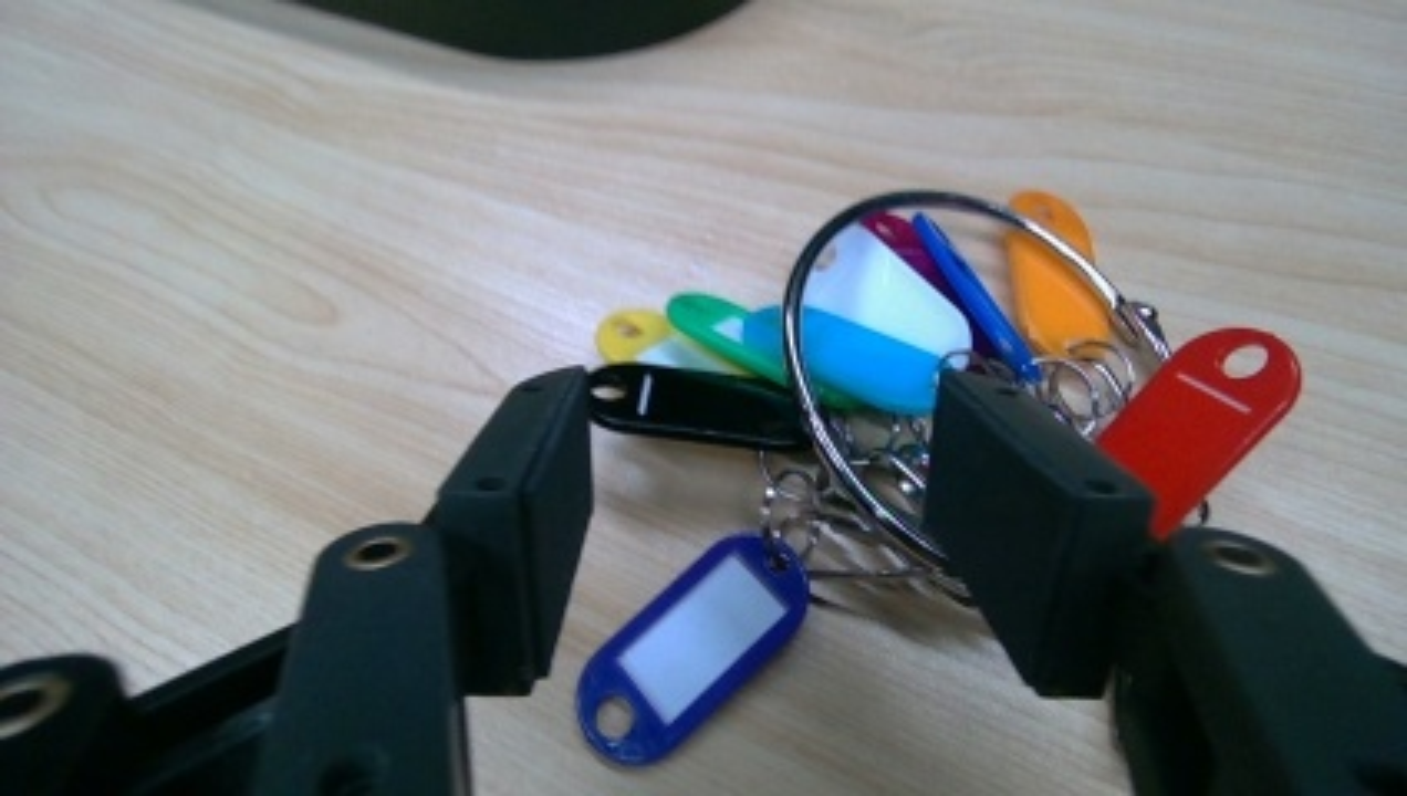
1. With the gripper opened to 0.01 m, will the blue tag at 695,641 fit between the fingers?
no
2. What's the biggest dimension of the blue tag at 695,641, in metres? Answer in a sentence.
Measured along its longest side, the blue tag at 695,641 is about 0.047 m.
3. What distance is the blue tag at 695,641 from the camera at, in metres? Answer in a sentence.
Judging by eye, the blue tag at 695,641 is 0.126 m from the camera.
